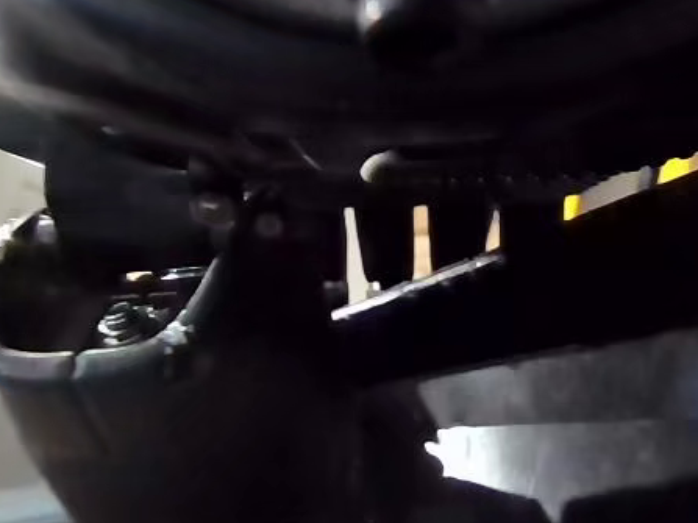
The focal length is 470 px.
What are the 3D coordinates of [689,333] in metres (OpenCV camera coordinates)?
(0.060, 0.013, 0.080)

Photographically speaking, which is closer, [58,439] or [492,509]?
[58,439]

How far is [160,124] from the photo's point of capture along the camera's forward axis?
0.221 ft

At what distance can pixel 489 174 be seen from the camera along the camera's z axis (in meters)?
0.07

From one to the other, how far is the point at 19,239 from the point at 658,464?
12.2 cm

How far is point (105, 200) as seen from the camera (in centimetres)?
8.4

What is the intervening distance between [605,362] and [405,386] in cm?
3.9

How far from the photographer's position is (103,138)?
0.07 meters

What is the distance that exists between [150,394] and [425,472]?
7.0cm

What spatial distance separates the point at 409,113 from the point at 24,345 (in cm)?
7.3

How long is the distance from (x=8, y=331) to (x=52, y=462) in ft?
0.08

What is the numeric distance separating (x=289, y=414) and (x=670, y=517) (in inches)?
2.67

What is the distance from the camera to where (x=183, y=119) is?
6.7 cm

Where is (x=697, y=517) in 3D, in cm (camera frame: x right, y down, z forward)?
(5.8, 4.3, 7.4)

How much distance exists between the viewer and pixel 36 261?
89 mm

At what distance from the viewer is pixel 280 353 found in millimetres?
74

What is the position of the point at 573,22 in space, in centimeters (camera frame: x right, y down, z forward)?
(2.5, -2.6, 5.1)

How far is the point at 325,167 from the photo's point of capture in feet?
0.25

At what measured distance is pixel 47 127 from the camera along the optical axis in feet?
0.25

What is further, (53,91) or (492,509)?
(492,509)

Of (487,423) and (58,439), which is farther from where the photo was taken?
(487,423)
